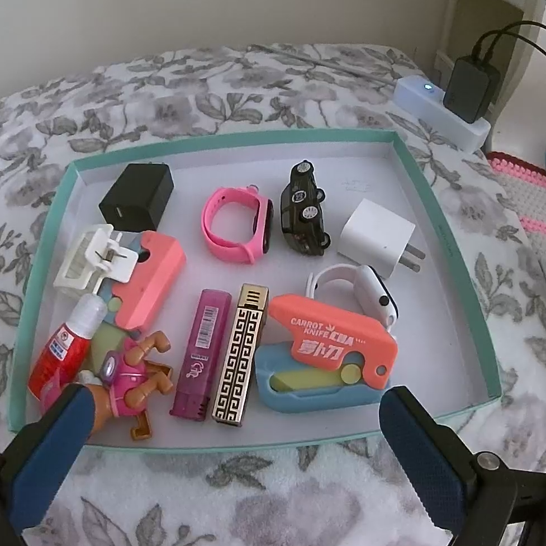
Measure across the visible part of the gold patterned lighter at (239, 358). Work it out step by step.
True span ≈ 8.0 cm
Endpoints: (224, 423), (258, 285)
Span in the image = √((258 − 224)² + (423 − 285)²) = 142 px
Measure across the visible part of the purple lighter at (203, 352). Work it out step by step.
True span ≈ 7.9 cm
Endpoints: (186, 418), (220, 290)
Span in the image = √((220 − 186)² + (418 − 290)²) = 132 px
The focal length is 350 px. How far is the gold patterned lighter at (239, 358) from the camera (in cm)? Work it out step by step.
Distance from the camera = focal length × true span / span in the image = 350 × 8.0 / 142 = 19.7 cm
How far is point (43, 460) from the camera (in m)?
0.070
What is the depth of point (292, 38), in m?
0.441
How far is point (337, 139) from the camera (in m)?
0.266
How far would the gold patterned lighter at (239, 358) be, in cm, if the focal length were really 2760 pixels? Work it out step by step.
Distance from the camera = focal length × true span / span in the image = 2760 × 8.0 / 142 = 155.5 cm
